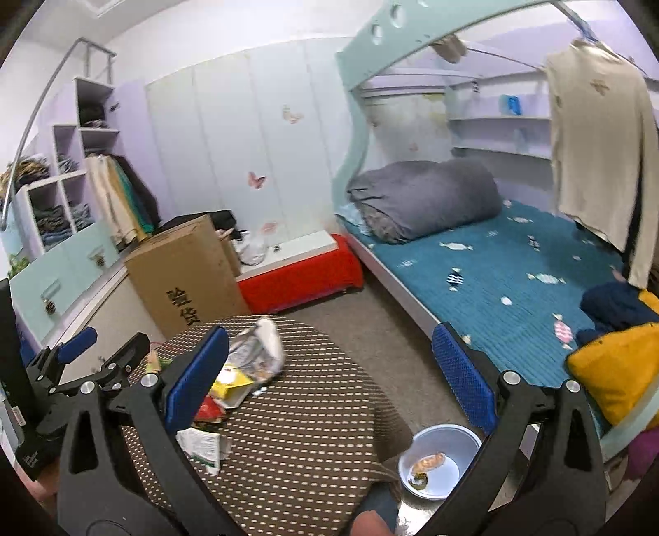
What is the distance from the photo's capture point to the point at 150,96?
1.18m

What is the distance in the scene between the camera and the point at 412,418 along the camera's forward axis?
0.85 metres

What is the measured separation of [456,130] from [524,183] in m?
0.77

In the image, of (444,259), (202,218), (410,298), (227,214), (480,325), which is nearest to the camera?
(480,325)

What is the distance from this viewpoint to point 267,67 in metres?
1.35

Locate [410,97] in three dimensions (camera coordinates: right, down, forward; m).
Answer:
(0.622, -1.223, 1.653)

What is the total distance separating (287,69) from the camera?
1394 millimetres

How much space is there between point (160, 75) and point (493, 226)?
2.42 m

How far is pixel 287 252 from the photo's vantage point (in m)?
1.66

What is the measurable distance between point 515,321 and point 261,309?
1422mm

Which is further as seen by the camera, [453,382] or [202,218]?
[202,218]

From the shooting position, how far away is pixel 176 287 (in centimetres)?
104.5

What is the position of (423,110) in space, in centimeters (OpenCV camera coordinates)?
(73.9, -115.3, 171.2)

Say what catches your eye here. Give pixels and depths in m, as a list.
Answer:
- silver bag (258, 351): 0.399 m
- pale blue basin (457, 443): 0.563 m

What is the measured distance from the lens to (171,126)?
52.14 inches

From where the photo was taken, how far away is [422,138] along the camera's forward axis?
1.80 metres

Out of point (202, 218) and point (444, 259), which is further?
point (202, 218)

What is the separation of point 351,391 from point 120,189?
4.860 feet
